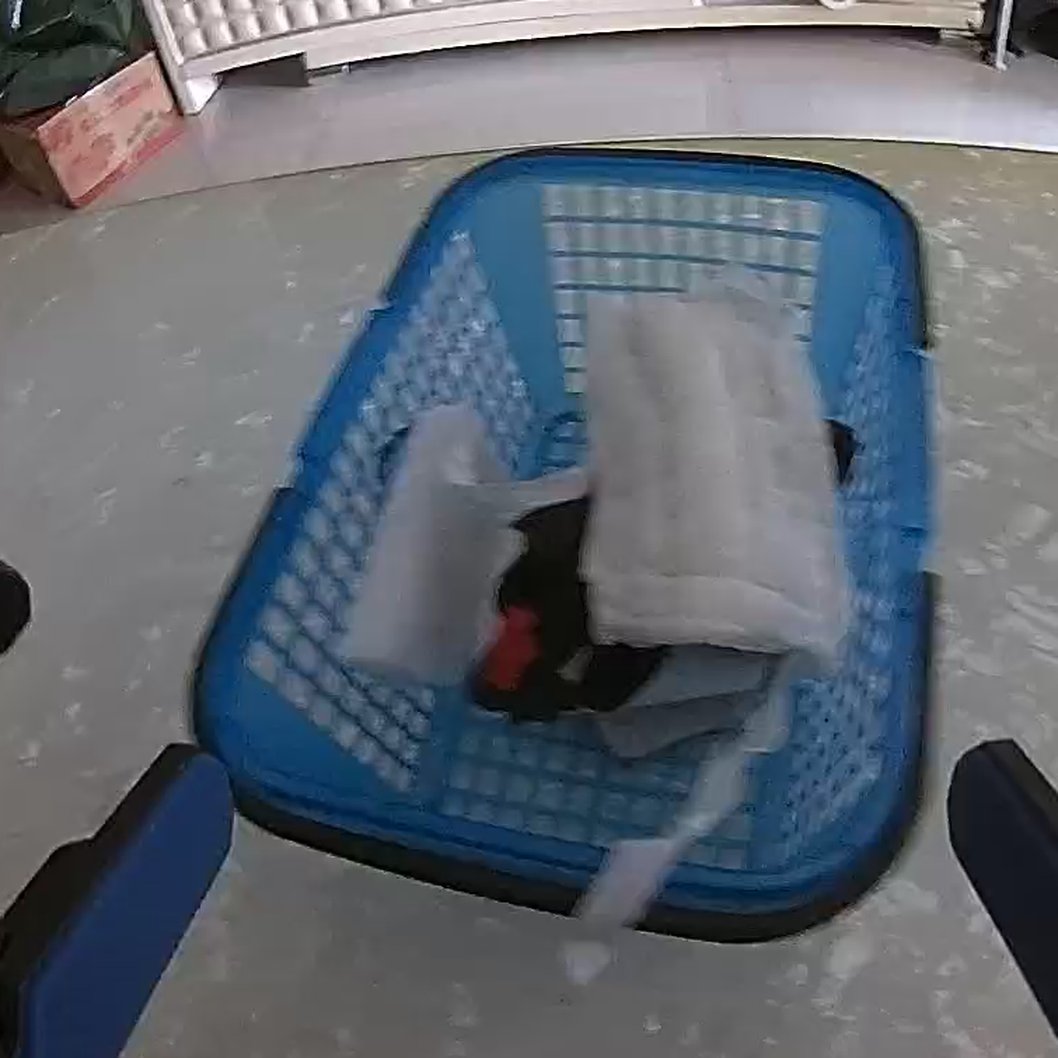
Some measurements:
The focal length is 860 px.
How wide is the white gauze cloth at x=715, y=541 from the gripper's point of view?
7.5 centimeters
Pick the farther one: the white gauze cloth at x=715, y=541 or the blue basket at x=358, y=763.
the blue basket
